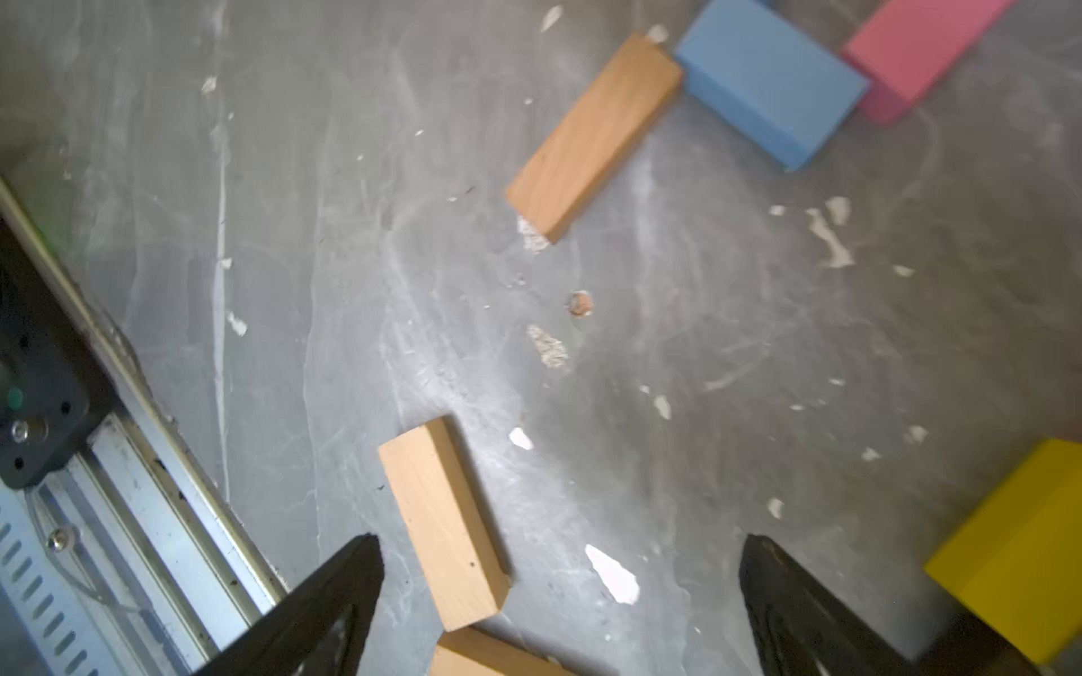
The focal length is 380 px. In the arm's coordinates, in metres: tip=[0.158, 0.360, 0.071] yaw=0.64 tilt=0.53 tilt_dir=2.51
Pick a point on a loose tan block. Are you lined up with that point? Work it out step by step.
Loose tan block: at (446, 524)
Spot straight below the gripper: (579, 479)
Gap right in the picture ≈ -0.051 m
Gap up in the picture ≈ -0.015 m
Picture right, in the arm's axes = (cos(yaw), sin(yaw)) = (cos(0.64), sin(0.64)) = (0.802, 0.597)
Picture up, in the arm's axes = (-sin(yaw), cos(yaw)) = (-0.597, 0.802)
Move = gap right × picture right + gap up × picture up = -0.051 × (0.802, 0.597) + (-0.015) × (-0.597, 0.802) = (-0.032, -0.042) m
Target = tip + move = (0.158, 0.360) + (-0.032, -0.042) = (0.126, 0.318) m
Length of the move = √((-0.032)² + (-0.042)²) = 0.053 m
Lined up (within 0.02 m)? 0.053 ≥ 0.02, so no
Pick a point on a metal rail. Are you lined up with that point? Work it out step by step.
Metal rail: at (147, 527)
Spot straight below the gripper: (579, 479)
Gap right in the picture ≈ -0.211 m
Gap up in the picture ≈ -0.034 m
Picture right, in the arm's axes = (cos(yaw), sin(yaw)) = (cos(0.64), sin(0.64)) = (0.802, 0.597)
Picture up, in the arm's axes = (-sin(yaw), cos(yaw)) = (-0.597, 0.802)
Move = gap right × picture right + gap up × picture up = -0.211 × (0.802, 0.597) + (-0.034) × (-0.597, 0.802) = (-0.149, -0.153) m
Target = tip + move = (0.158, 0.360) + (-0.149, -0.153) = (0.009, 0.207) m
Length of the move = √((-0.149)² + (-0.153)²) = 0.214 m
Lined up (within 0.02 m)? 0.214 ≥ 0.02, so no
